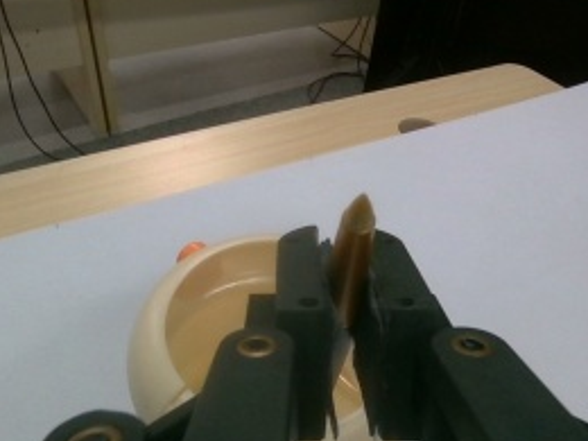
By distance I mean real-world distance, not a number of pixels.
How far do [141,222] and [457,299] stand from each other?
214 millimetres

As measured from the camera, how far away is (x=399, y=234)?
35.2 cm

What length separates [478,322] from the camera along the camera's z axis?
11.81 inches

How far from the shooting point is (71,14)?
1233 mm

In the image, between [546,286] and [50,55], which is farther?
[50,55]

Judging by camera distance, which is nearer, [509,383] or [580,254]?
[509,383]

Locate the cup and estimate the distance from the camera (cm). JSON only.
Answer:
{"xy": [184, 317], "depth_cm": 17.4}

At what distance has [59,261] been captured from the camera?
0.298m

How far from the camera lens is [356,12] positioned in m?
1.763

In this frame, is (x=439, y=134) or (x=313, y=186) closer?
(x=313, y=186)

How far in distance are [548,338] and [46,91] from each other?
1.533m

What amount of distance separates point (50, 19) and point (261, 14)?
62.4cm

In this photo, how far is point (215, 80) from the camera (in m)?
1.722

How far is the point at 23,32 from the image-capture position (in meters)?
1.182

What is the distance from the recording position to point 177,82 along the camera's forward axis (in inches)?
65.06

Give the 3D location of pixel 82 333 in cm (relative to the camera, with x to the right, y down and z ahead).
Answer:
(-11.5, 6.2, 26.3)

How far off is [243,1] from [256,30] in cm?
11.2

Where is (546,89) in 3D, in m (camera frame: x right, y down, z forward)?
(0.308, -0.160, 0.605)
